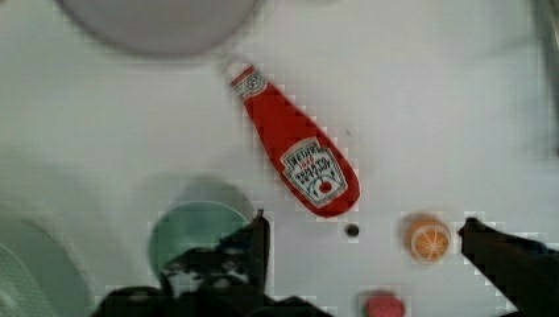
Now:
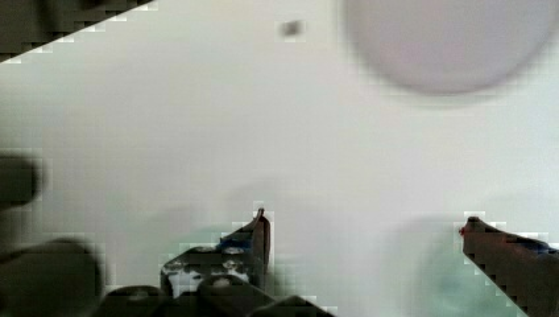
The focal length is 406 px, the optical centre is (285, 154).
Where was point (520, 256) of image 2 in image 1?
on the gripper
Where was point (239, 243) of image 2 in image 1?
on the gripper
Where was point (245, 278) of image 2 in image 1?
on the gripper
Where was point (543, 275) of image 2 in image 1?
on the gripper
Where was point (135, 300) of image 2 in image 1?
on the gripper
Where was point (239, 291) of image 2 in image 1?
on the gripper
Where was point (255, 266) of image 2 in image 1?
on the gripper
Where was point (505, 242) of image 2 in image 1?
on the gripper
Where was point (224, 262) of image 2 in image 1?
on the gripper
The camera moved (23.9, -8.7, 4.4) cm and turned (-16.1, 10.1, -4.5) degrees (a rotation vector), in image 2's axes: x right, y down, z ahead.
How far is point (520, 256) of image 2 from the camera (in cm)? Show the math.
Same point in image 1: it moves with the camera, so can't triangulate
Depth by eye ≈ 13.2 cm
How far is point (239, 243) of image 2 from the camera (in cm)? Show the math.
Same point in image 1: it moves with the camera, so can't triangulate
Depth by eye ≈ 12.9 cm
